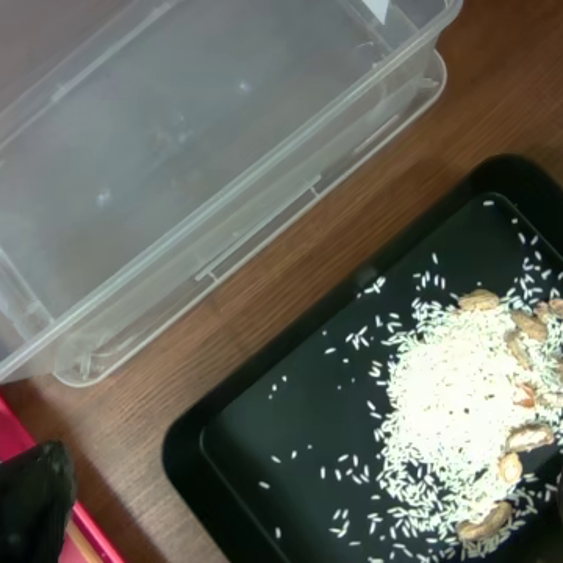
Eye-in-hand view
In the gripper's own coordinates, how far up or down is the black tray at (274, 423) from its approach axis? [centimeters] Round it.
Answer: Down by 14 cm
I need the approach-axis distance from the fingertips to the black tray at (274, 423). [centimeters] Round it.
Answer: 18 cm
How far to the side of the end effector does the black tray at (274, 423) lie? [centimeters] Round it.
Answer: Left by 3 cm
